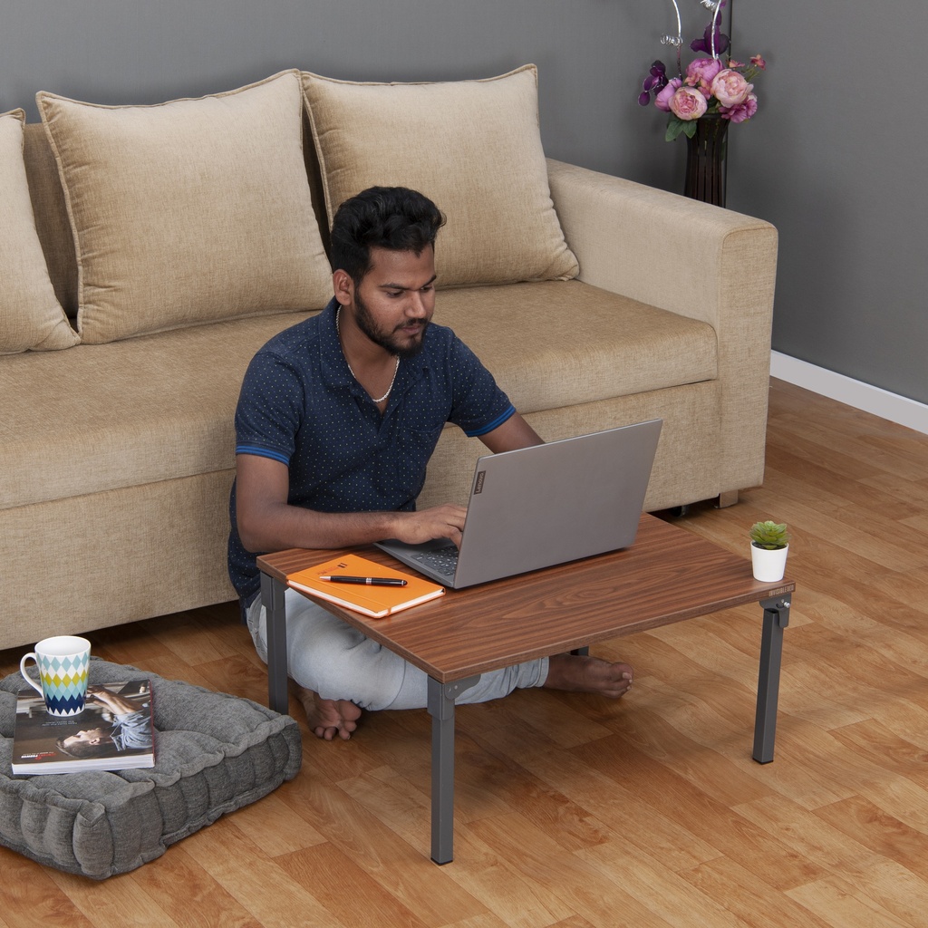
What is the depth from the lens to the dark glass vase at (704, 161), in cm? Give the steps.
Edge pixels: (709, 116), (704, 202)
True size parallel to the image plane ≈ 24.1 cm
Apparent size = √((709 - 704)² + (202 - 116)²) = 86 px
Focal length ≈ 1490 px
Depth = focal length · true size / apparent size = 1490 · 24.1 / 86 = 417.5 cm
